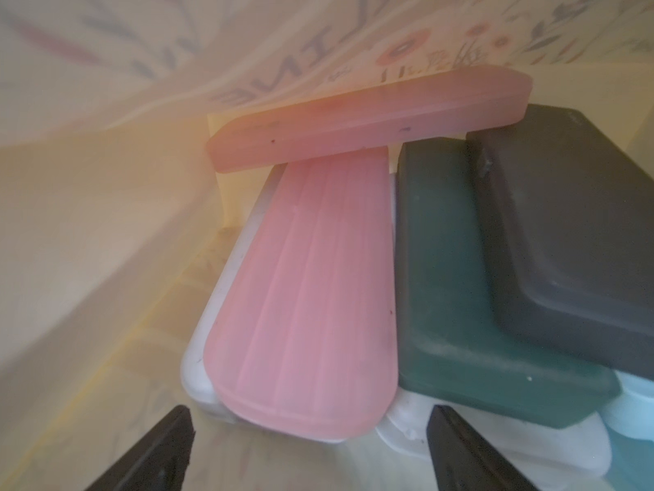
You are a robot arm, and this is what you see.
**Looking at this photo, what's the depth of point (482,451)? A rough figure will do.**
Roughly 7 centimetres from the viewpoint.

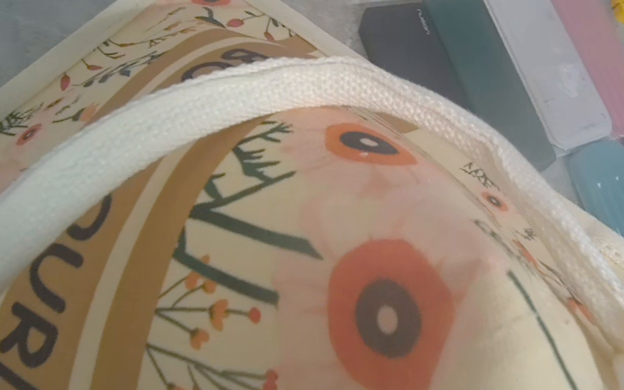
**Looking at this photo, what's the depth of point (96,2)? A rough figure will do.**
Roughly 43 centimetres from the viewpoint.

